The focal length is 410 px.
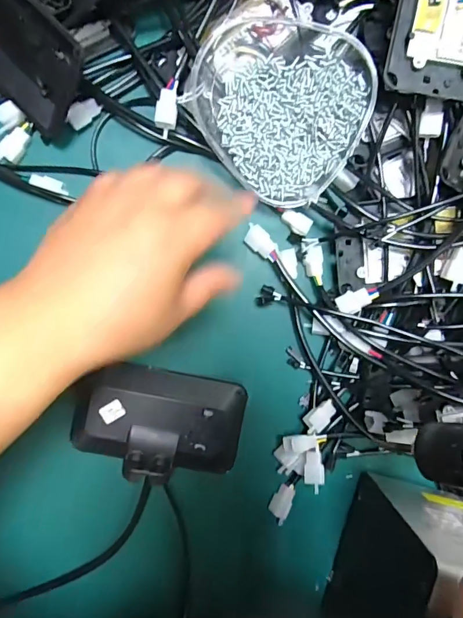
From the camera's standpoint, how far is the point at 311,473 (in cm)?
39.2

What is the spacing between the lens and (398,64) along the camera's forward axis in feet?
1.060

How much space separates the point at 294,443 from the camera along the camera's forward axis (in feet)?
1.263

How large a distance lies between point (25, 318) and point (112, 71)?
291 millimetres

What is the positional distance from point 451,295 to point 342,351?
112 mm

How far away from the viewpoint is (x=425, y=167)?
370mm

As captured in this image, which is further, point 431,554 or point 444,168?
point 444,168

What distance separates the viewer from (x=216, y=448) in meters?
0.397

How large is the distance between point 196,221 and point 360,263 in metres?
0.219

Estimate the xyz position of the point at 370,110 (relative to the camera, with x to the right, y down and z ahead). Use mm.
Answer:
(117, -167, 347)

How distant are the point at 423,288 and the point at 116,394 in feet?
0.986

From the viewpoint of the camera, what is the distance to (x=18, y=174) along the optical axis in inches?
14.81

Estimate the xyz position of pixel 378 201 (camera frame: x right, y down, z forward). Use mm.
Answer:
(133, -97, 372)

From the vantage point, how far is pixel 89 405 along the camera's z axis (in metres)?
0.378

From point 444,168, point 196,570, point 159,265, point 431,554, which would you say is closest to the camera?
point 159,265

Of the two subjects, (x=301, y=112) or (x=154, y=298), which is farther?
(x=301, y=112)

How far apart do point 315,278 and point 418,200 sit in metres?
0.113

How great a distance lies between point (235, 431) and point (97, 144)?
30.6 cm

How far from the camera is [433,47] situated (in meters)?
0.318

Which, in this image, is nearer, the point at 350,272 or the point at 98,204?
the point at 98,204

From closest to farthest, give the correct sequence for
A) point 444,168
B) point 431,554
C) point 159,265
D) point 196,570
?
point 159,265 < point 431,554 < point 444,168 < point 196,570

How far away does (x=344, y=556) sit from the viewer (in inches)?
16.68

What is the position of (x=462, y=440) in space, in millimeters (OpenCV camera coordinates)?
(117, 66, 208)
